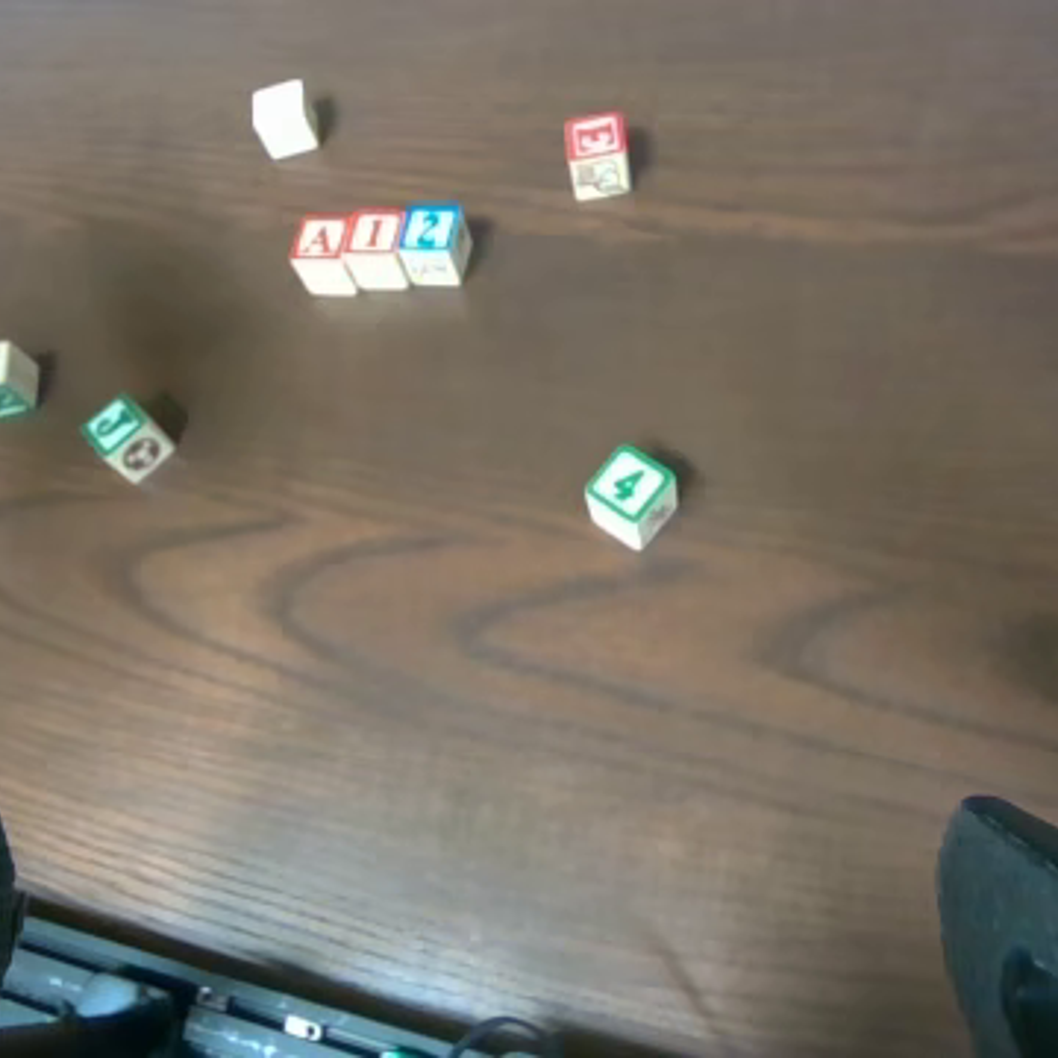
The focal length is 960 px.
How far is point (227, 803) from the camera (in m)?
0.433
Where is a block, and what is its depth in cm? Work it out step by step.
Pixel: (636, 486)
Opposite edges: (605, 531), (656, 463)
Apparent size = √((656 − 605)² + (531 − 463)²) = 85 px
Real size ≈ 3.7 cm
Distance = focal length × real size / apparent size = 960 × 3.7 / 85 = 41.8 cm
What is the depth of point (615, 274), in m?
0.497
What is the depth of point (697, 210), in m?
0.500
